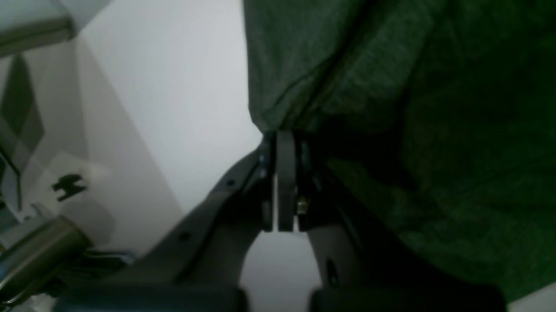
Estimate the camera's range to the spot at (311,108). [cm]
13.4 centimetres
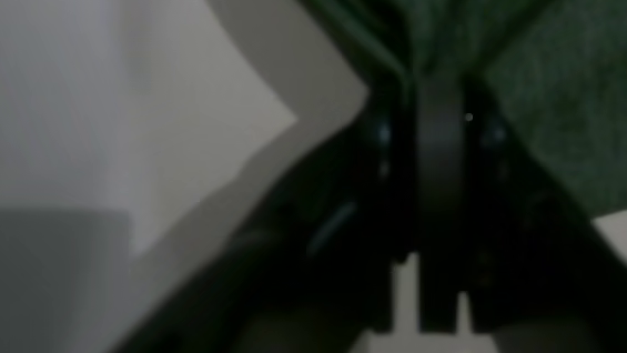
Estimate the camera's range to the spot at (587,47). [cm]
12.7 centimetres
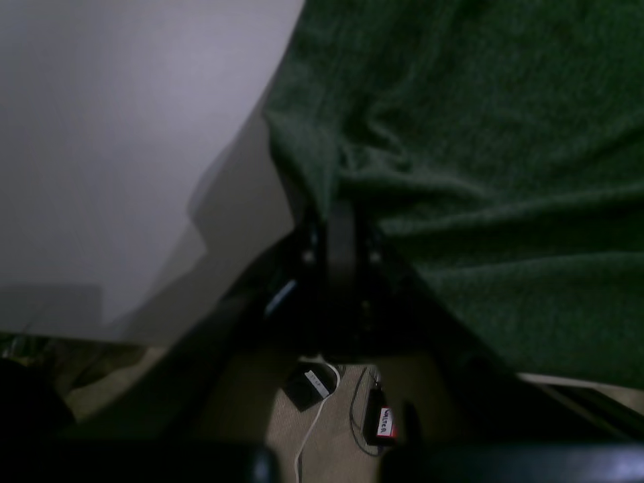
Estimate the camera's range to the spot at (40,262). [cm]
14.0 centimetres
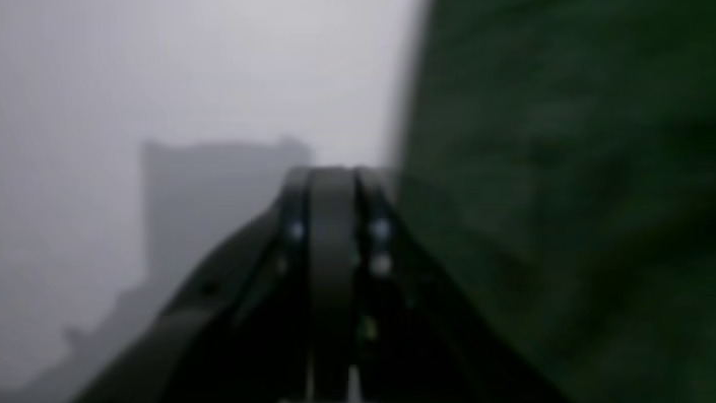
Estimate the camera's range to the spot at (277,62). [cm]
11.6 centimetres
